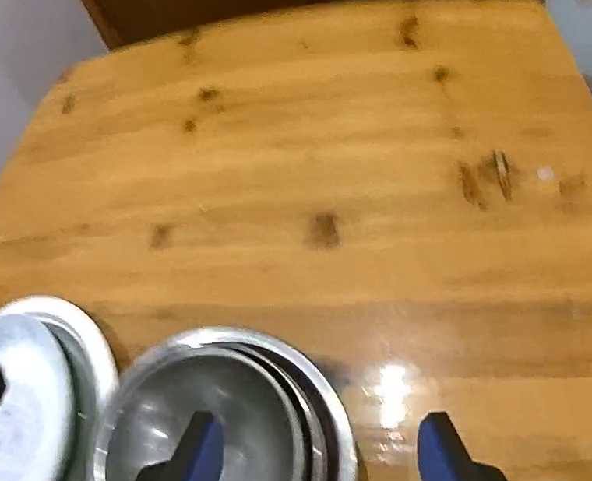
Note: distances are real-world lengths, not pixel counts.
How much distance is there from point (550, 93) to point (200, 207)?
0.326 m

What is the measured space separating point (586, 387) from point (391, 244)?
16.2cm

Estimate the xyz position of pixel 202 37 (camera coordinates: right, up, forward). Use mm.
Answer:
(-121, 262, 565)

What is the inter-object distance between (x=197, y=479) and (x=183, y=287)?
0.263m

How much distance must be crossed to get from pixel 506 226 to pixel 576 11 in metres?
0.653

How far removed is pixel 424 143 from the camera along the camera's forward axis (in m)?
0.370

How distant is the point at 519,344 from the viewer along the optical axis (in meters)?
0.262

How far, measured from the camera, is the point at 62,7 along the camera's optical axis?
131.7 centimetres

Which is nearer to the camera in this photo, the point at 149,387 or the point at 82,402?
the point at 149,387

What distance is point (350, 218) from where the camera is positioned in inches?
13.59

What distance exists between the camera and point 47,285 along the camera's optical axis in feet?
1.282

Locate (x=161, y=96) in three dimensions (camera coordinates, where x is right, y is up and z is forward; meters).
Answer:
(-0.151, 0.164, 0.506)

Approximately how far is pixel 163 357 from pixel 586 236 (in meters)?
0.285

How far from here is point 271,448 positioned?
7.97 inches

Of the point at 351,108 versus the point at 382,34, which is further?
the point at 382,34

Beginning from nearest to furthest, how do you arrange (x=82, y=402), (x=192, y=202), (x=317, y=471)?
1. (x=317, y=471)
2. (x=82, y=402)
3. (x=192, y=202)

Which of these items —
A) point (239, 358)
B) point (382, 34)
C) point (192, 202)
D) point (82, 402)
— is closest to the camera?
point (239, 358)

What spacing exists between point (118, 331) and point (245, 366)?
6.50 inches

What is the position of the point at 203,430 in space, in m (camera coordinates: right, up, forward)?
(-0.023, -0.045, 0.106)

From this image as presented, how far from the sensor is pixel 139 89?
0.530 m

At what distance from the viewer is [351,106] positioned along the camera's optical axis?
0.416 metres

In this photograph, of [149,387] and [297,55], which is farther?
[297,55]

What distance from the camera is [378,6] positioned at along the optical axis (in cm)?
51.4
